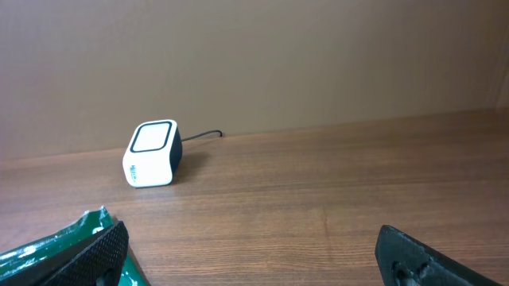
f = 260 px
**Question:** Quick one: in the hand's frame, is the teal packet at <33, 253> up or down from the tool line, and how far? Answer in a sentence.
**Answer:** For the arm to point straight at the teal packet at <33, 253>, its up/down shift in gripper coordinates is 7.9 inches down.

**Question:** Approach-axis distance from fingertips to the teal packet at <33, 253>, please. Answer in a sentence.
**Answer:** In the pointing direction, the distance still to close between the jaws and the teal packet at <33, 253> is 6.7 inches.

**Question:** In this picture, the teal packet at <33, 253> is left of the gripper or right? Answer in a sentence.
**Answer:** Horizontally, the teal packet at <33, 253> is offset from the gripper to the left.

